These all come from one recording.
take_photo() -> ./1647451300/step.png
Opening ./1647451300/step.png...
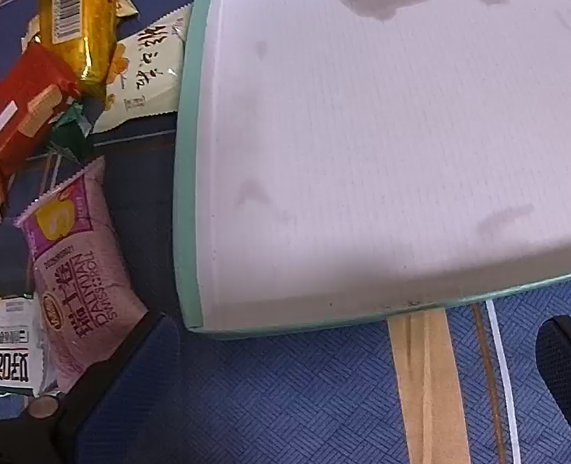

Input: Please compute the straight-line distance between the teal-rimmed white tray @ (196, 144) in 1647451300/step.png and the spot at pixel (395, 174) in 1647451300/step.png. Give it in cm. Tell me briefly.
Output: Best guess: 10.1 cm.
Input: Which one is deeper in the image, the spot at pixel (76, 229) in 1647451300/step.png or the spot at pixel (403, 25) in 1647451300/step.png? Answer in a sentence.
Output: That's the spot at pixel (403, 25) in 1647451300/step.png.
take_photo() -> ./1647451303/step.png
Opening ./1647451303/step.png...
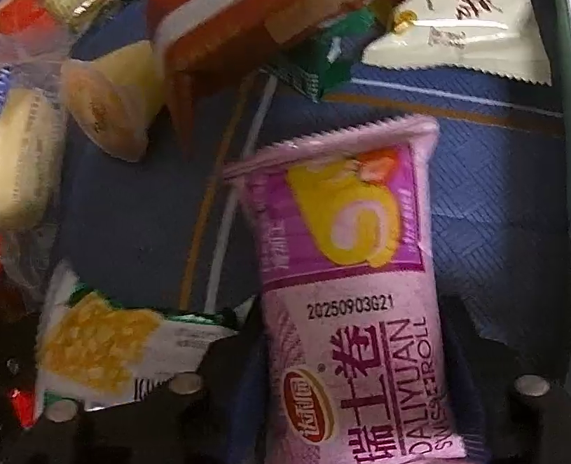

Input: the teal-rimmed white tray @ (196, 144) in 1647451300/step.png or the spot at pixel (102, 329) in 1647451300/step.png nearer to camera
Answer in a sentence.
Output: That's the spot at pixel (102, 329) in 1647451300/step.png.
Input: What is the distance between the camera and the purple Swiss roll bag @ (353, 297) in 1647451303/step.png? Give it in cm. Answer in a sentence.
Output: The purple Swiss roll bag @ (353, 297) in 1647451303/step.png sits about 9.6 cm away.
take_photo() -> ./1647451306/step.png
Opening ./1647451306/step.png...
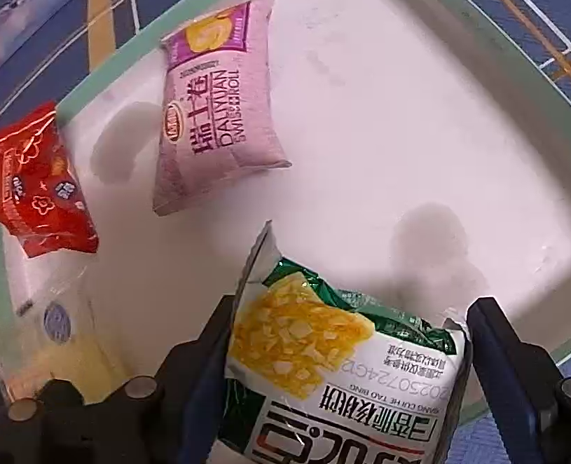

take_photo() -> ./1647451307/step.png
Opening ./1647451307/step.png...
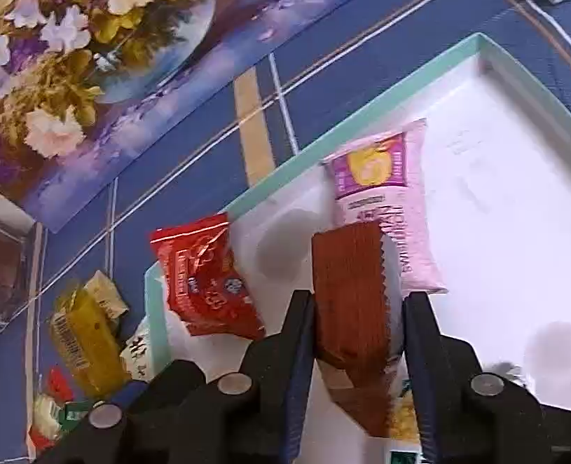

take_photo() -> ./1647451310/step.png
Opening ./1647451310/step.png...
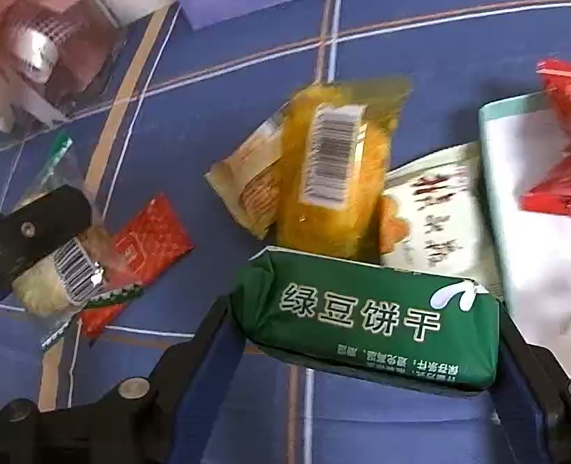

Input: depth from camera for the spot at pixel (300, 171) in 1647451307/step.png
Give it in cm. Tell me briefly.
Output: Close to 27.6 cm.
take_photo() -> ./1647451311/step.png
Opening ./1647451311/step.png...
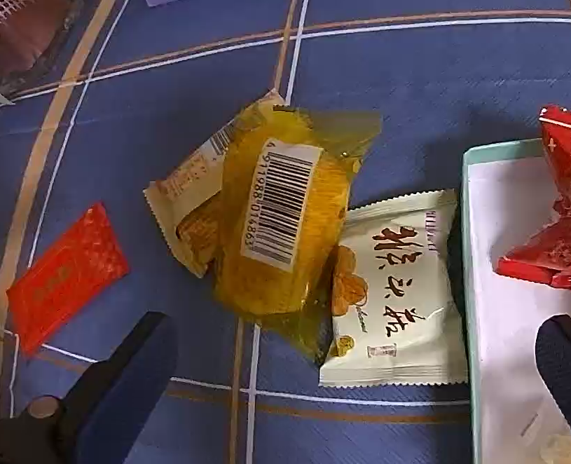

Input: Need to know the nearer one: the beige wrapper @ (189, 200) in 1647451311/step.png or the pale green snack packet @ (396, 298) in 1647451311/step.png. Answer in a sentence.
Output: The pale green snack packet sits closer.
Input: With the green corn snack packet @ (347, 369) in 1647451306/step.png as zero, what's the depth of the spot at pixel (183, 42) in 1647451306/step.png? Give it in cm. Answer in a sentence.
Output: The spot at pixel (183, 42) in 1647451306/step.png sits 9.1 cm further back.
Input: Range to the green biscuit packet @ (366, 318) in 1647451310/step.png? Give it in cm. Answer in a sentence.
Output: The camera is 9.6 cm from the green biscuit packet @ (366, 318) in 1647451310/step.png.
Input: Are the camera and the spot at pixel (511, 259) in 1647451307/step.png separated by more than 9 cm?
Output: Yes.
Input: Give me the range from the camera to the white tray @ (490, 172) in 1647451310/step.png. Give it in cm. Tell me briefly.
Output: Roughly 19.1 cm from the viewpoint.
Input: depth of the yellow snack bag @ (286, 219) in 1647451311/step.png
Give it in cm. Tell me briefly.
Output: Depth: 17.2 cm.
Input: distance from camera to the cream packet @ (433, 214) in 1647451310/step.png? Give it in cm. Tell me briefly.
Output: Roughly 20.8 cm.
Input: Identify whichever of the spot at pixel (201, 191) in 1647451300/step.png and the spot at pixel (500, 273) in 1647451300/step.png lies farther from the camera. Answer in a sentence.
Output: The spot at pixel (201, 191) in 1647451300/step.png is further.
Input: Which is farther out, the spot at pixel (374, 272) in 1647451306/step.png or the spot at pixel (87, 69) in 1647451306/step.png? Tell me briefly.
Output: The spot at pixel (87, 69) in 1647451306/step.png, by depth.
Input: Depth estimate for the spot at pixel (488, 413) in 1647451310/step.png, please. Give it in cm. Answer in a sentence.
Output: I'd estimate 17.7 cm.
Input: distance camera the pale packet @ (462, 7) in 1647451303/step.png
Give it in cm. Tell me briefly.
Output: Maybe 12.9 cm.
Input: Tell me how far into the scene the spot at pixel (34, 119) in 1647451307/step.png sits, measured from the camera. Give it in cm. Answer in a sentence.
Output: That's 41.6 cm.
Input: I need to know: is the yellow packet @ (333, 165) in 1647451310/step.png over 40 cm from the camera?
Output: No.
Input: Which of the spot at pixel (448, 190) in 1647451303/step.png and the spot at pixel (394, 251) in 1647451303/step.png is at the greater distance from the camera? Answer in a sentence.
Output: The spot at pixel (448, 190) in 1647451303/step.png is further away.
